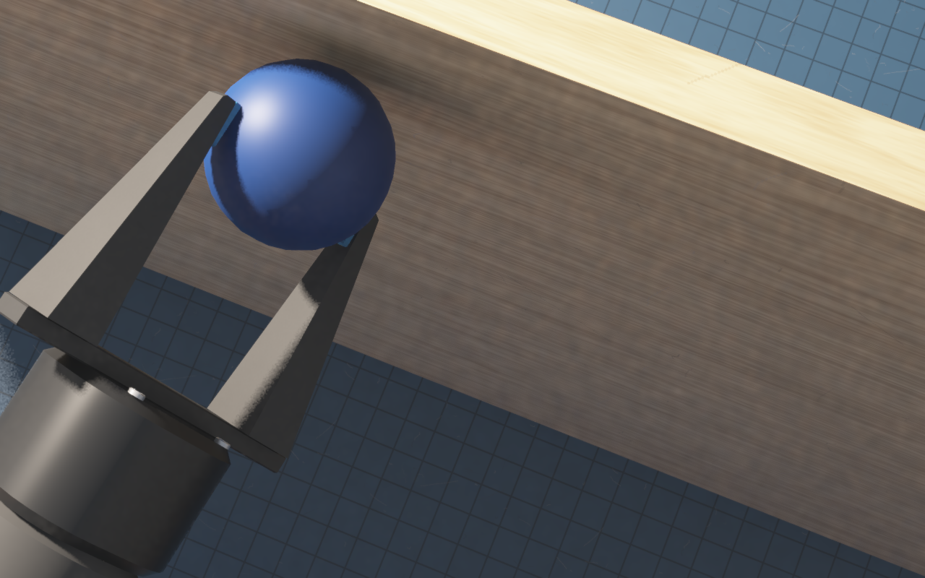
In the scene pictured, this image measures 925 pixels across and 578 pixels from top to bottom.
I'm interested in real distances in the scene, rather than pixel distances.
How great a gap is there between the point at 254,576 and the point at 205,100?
0.823 m

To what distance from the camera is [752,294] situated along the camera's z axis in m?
0.538

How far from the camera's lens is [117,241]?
0.408 metres

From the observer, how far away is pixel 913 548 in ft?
3.417

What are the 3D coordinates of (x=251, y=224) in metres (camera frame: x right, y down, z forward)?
(-0.061, -0.019, 0.435)

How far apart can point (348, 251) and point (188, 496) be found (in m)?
0.091

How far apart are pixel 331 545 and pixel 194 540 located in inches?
4.31

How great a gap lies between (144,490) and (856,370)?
0.298m

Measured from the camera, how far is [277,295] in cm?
107.9

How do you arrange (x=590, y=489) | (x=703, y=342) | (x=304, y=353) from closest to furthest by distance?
(x=304, y=353) → (x=703, y=342) → (x=590, y=489)

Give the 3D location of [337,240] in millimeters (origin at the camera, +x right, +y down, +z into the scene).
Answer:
(-37, -14, 446)

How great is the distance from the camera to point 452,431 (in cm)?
121.2

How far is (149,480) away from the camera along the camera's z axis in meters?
0.414

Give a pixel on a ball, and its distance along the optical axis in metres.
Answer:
(302, 155), 0.422 metres

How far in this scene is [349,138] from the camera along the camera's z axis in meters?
0.427

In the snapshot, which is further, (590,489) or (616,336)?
(590,489)

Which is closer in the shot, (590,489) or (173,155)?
(173,155)

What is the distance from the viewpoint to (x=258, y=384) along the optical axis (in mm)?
460
